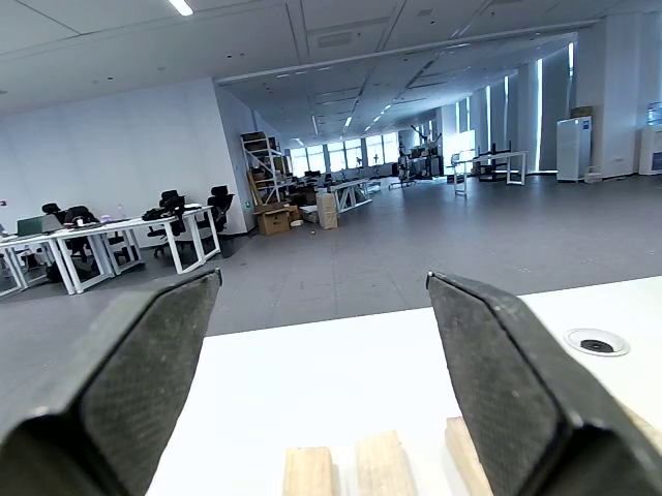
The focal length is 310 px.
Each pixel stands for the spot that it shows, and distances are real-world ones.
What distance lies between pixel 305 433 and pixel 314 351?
13.1 centimetres

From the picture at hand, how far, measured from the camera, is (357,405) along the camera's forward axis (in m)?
0.315

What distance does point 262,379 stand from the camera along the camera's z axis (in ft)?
1.242

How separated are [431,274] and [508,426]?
44mm

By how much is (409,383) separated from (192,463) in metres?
0.218

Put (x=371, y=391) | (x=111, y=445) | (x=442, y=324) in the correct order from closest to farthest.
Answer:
(x=111, y=445), (x=442, y=324), (x=371, y=391)

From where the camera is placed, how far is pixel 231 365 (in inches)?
16.34

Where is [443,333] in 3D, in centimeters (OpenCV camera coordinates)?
(3.1, 1.9, 8.6)

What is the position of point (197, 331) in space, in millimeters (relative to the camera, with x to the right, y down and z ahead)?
(-35, 18, 82)

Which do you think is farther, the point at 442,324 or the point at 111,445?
the point at 442,324

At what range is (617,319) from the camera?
1.267 ft

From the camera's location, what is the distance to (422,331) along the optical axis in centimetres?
42.5

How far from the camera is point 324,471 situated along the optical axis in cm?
22.9

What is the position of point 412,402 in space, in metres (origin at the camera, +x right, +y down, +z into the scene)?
(0.080, 0.136, 0.308)

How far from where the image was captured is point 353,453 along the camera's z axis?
10.40 inches

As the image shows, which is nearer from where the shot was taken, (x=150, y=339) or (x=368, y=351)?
(x=150, y=339)

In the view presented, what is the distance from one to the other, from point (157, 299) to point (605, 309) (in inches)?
20.72

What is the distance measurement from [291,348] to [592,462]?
0.409 metres

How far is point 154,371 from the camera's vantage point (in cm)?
6.5

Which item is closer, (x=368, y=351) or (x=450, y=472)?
(x=450, y=472)

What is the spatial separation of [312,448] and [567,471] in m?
0.241

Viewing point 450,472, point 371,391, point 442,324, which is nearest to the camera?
point 442,324

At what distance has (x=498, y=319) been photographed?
62 mm
